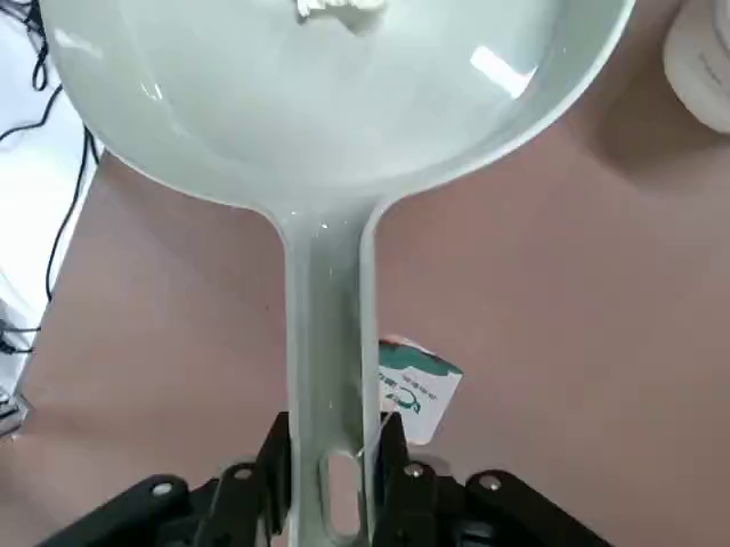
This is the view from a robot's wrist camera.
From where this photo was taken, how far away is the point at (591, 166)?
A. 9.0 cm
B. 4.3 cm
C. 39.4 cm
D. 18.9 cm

C

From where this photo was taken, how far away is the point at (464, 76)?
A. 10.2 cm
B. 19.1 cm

B

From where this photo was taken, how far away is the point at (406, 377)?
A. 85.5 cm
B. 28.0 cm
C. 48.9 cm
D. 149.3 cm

C

